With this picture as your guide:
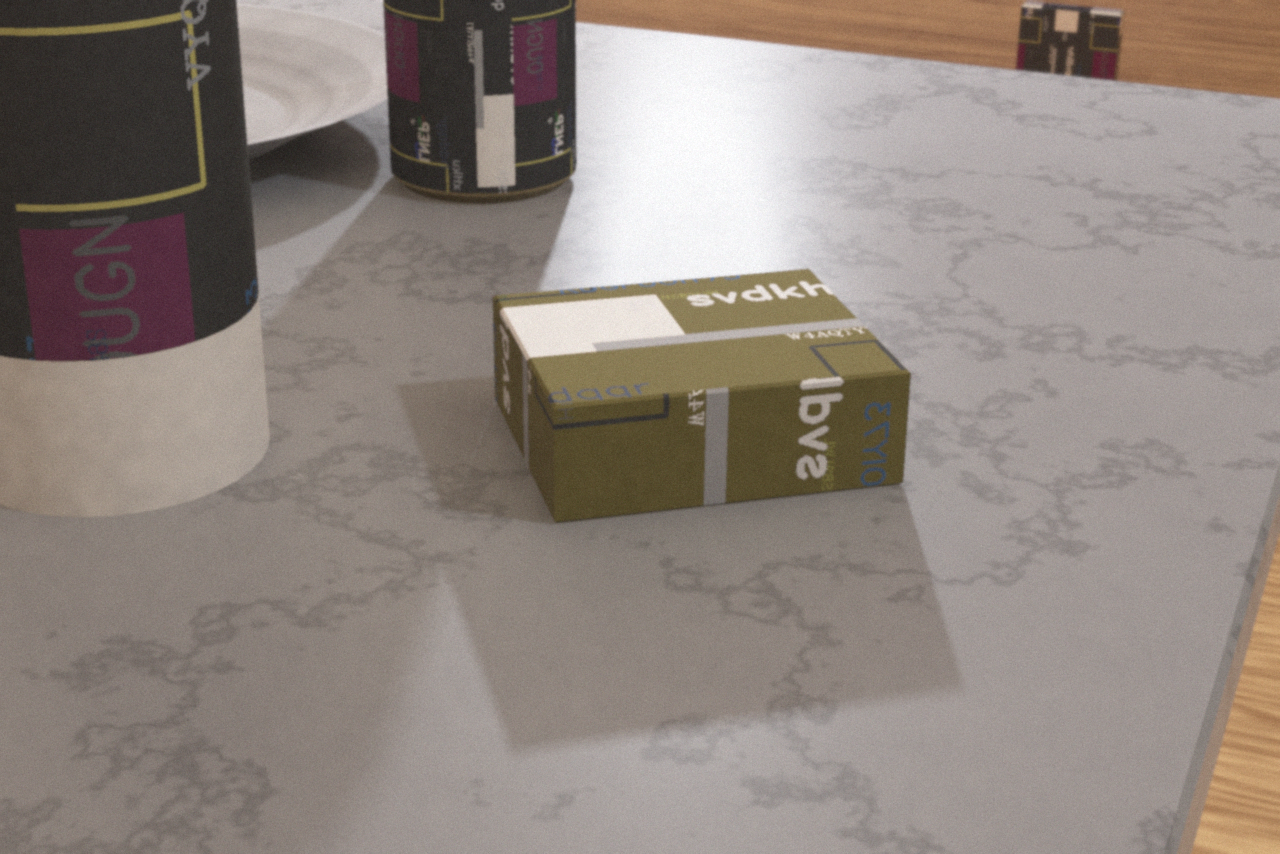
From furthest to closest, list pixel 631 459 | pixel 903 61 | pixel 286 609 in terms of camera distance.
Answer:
pixel 903 61 > pixel 631 459 > pixel 286 609

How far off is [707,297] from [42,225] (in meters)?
0.170

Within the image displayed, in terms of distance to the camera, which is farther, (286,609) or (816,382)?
(816,382)

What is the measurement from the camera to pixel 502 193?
2.241 ft

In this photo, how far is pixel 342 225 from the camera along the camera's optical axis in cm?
66.6

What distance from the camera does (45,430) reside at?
1.524 feet

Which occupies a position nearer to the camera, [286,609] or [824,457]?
[286,609]

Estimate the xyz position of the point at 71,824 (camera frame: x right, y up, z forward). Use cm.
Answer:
(-10.4, -7.2, 36.4)

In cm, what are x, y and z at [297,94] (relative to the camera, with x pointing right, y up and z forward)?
(-13.5, 13.1, 78.8)

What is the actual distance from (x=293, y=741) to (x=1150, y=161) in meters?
0.462

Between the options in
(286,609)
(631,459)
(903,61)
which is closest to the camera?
(286,609)

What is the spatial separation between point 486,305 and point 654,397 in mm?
147

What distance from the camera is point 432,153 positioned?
679mm

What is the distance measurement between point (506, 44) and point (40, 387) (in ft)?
0.826

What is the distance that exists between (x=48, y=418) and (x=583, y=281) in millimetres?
202

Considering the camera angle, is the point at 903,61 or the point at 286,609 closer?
the point at 286,609

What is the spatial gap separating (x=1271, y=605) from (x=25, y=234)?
1801mm

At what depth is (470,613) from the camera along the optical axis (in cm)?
43.4

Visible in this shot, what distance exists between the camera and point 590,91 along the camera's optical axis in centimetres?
82.0

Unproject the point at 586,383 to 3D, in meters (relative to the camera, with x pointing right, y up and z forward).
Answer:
(-0.013, 0.010, 0.471)

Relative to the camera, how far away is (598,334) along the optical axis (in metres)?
0.499

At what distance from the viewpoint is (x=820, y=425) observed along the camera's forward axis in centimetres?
48.0

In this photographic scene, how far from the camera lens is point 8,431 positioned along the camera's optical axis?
468mm
